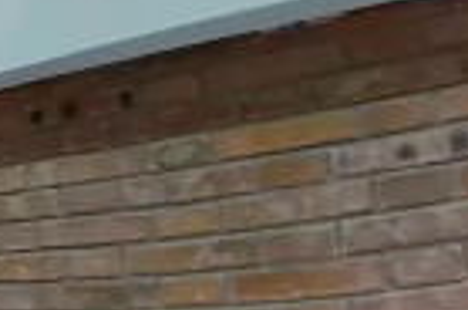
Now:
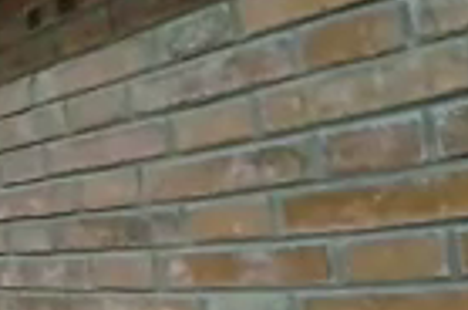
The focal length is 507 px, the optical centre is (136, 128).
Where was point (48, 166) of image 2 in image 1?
[39, 240]
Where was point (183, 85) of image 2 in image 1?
[166, 189]
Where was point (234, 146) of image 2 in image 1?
[202, 237]
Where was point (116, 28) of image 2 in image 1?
[112, 138]
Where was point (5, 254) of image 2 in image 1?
out of view
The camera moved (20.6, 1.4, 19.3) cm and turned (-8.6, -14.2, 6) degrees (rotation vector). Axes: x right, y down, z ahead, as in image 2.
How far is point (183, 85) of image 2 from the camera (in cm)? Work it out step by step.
In image 1: (166, 189)
Lens distortion: small
Corrected for the turn = (166, 189) rotated by (8.6, 14.2, -6) degrees = (299, 103)
Parallax in x = 299 − 183 = 116 px
Pixels from centre = 299 − 136 = 163 px
Depth = (focal length × move right − pixels from centre × move ahead) / parallax = (507 × 20.6 − 163 × 19.3) / 116 = (10444.2 − 3145.9) / 116 = 7298.3 / 116 = 62.9 cm
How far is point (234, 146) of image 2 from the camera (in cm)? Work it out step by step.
In image 1: (202, 237)
Lens distortion: small
Corrected for the turn = (202, 237) rotated by (8.6, 14.2, -6) degrees = (342, 149)
Parallax in x = 342 − 234 = 108 px
Pixels from centre = 342 − 136 = 206 px
Depth = (focal length × move right − pixels from centre × move ahead) / parallax = (507 × 20.6 − 206 × 19.3) / 108 = (10444.2 − 3975.8) / 108 = 6468.4 / 108 = 59.9 cm
